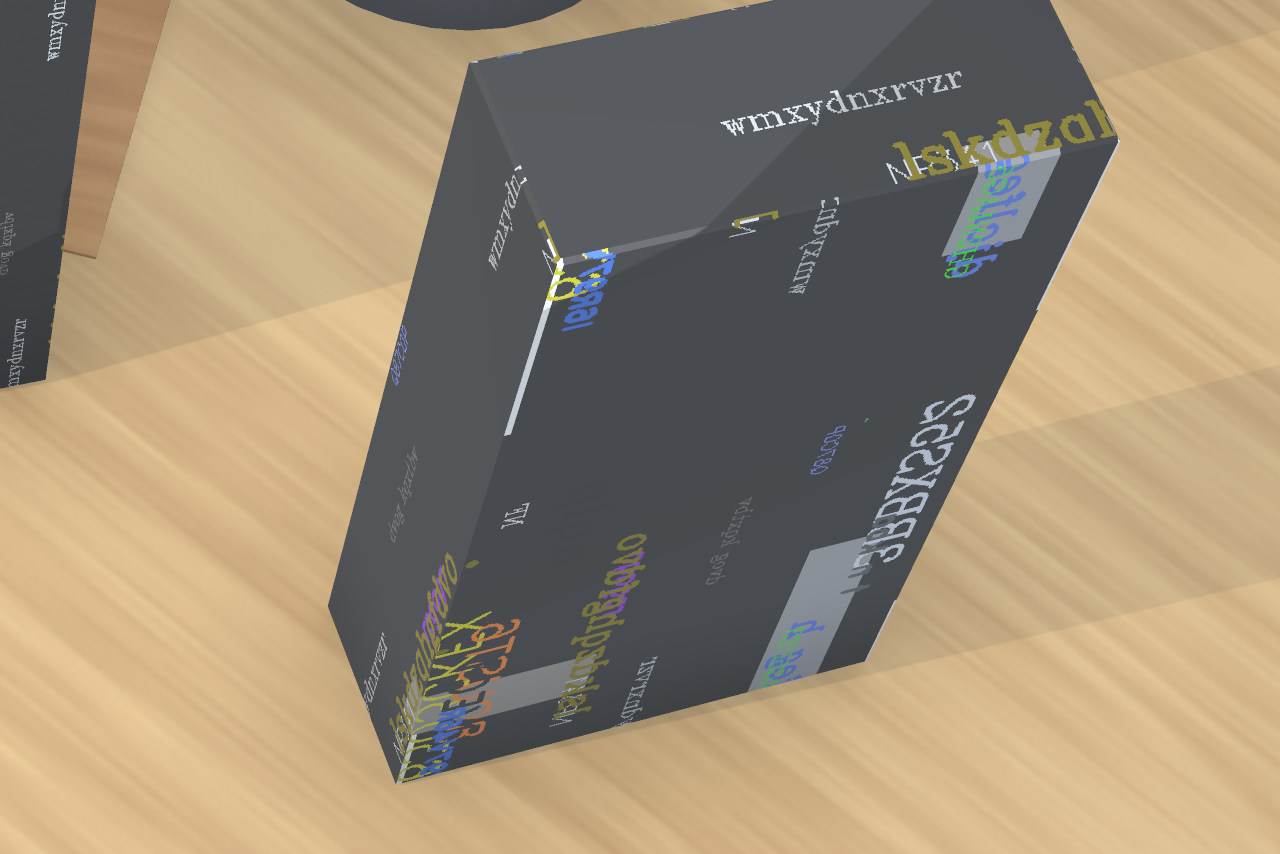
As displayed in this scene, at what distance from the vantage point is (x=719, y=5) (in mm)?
890

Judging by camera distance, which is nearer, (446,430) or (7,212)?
(446,430)

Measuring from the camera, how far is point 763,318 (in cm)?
67.8

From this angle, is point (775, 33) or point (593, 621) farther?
point (593, 621)

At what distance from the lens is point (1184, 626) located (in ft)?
2.73

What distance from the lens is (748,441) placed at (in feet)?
2.34

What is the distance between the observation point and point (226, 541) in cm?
80.4

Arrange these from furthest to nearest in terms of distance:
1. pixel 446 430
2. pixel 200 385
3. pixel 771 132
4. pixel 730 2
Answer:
pixel 730 2, pixel 200 385, pixel 446 430, pixel 771 132

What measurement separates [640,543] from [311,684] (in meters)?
0.09

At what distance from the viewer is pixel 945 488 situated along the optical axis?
2.493 ft

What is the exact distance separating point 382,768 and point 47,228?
0.11 meters

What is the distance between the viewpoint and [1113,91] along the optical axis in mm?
898

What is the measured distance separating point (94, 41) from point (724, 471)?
0.20 m

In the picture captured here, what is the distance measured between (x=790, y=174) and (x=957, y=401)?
0.09 m

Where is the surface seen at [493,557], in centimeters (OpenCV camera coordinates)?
(-2.4, 2.2, 71.7)

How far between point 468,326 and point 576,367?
24mm

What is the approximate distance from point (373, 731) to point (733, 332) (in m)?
0.14

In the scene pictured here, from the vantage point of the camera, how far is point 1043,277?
70.2 centimetres

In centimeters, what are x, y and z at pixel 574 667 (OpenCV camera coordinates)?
(-1.2, 4.3, 76.8)

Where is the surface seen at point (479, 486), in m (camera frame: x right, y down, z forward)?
(-0.026, 0.010, 0.698)

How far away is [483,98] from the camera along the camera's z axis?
0.65m

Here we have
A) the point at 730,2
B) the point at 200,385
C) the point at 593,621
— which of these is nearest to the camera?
the point at 593,621
